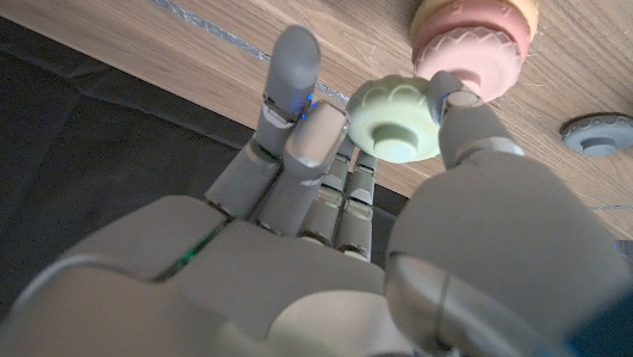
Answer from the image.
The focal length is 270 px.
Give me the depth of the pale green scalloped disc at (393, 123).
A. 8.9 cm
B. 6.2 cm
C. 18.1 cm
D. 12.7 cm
D.
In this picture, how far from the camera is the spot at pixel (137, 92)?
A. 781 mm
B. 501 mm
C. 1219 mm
B.
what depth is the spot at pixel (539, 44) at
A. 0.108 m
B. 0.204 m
B.
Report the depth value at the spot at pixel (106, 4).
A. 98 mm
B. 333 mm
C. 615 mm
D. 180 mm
B.
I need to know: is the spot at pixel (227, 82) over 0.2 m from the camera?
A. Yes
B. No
A.
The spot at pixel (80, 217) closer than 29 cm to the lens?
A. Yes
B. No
B.
